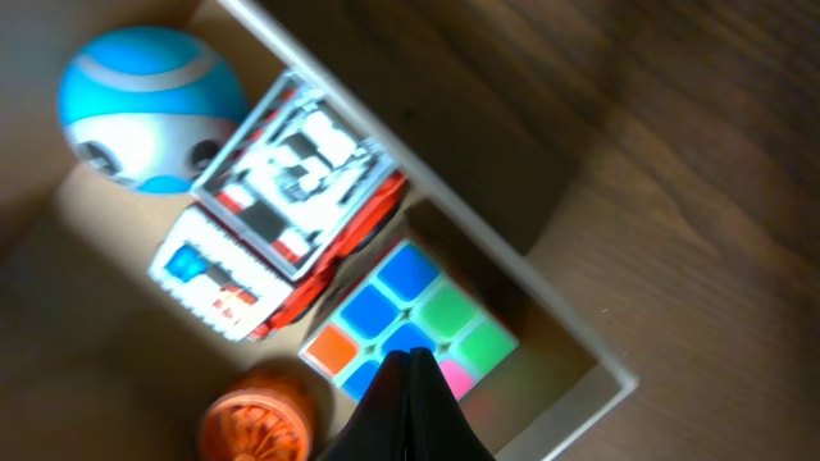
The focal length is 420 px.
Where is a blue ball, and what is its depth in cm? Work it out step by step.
Position in the image: (151, 104)
Opposite edges: (97, 168), (196, 39)
Size in the image = sqrt((196 - 97)^2 + (168 - 39)^2) = 163 px
True size: about 5.5 cm
Distance from the camera = focal length * true size / size in the image = 420 * 5.5 / 163 = 14.2 cm
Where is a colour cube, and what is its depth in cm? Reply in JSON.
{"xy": [405, 311], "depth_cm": 14.2}
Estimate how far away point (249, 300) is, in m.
0.129
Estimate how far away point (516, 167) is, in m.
0.190
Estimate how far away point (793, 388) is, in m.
0.214
